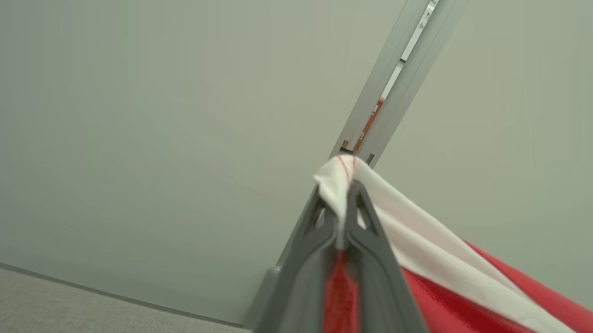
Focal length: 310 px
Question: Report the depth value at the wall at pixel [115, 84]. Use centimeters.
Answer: About 45.2 cm

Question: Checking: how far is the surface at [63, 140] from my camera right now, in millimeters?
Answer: About 477 mm

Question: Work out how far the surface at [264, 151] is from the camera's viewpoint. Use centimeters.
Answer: About 48.5 cm

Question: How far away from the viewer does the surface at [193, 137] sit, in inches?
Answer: About 18.8 in

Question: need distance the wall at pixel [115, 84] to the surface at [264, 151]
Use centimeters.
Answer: About 22.1 cm

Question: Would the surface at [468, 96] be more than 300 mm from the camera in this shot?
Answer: Yes

